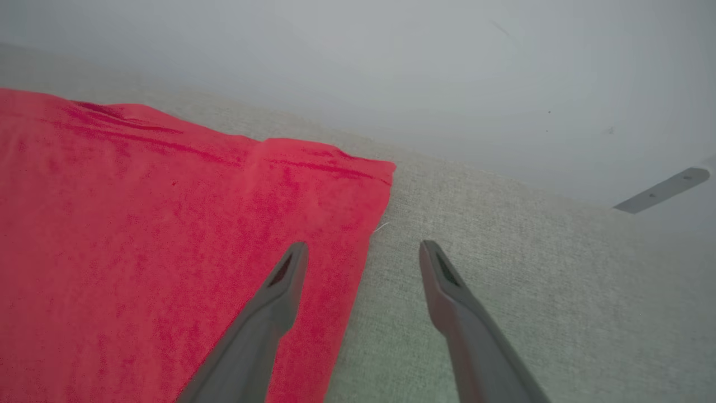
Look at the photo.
Input: Is the surface at (585, 343) less than 7cm out from the lens? Return a boolean.
Output: False
Input: Give an estimate of the distance between the surface at (314, 263) and the surface at (322, 196).
Output: 4.9cm.
Input: Depth reading at the surface at (522, 27)?
Output: 22.5cm.
Input: I want to know how far the surface at (113, 27) is from the camera.
Output: 33.9cm.
Input: does the surface at (322, 196) exceed 30cm in distance from the camera
Return a boolean.
Output: False
Input: Does the surface at (635, 174) appear closer to the camera than the surface at (314, 263) in this picture? Return a boolean.
Output: False
